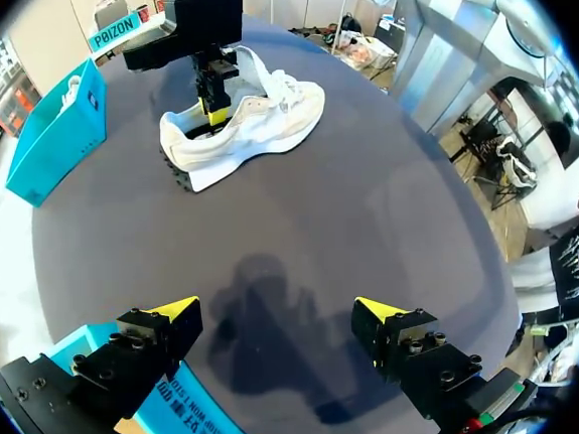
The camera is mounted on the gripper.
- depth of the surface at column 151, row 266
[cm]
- 26 centimeters from the camera.
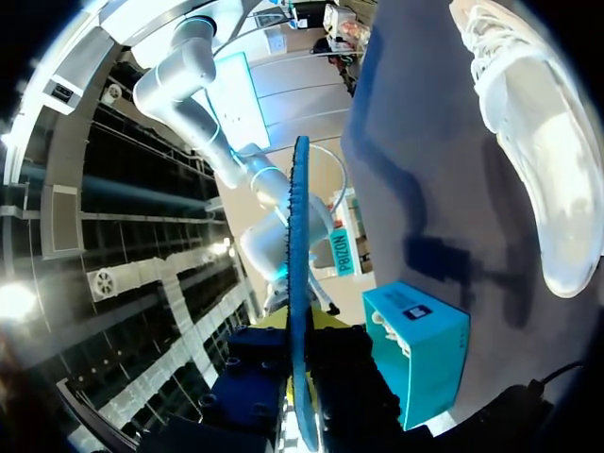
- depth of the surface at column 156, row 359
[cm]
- 351 centimeters from the camera.
